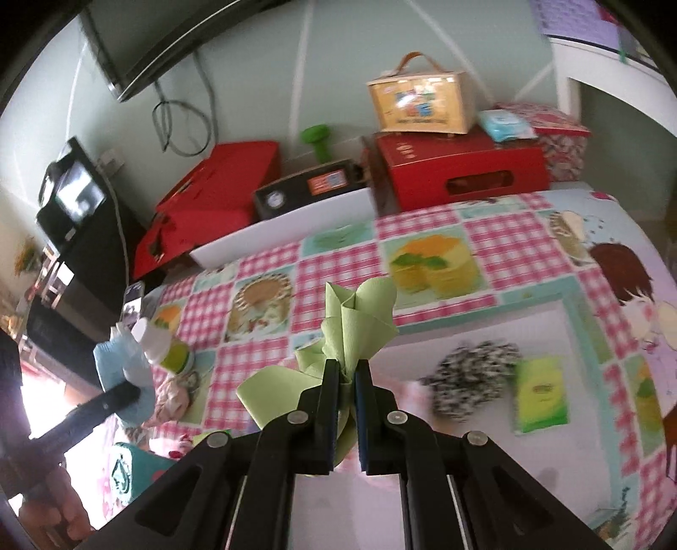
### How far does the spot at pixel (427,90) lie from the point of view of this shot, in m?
Its depth is about 0.363 metres.

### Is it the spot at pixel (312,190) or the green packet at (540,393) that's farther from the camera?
The spot at pixel (312,190), it's more distant.

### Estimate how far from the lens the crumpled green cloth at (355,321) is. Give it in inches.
I'd say 4.6 inches.

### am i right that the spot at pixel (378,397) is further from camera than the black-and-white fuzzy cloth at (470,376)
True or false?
false

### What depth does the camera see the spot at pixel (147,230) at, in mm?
About 697 millimetres.

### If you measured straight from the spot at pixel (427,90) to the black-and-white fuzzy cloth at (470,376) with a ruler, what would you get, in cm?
Estimated: 50.0 centimetres.

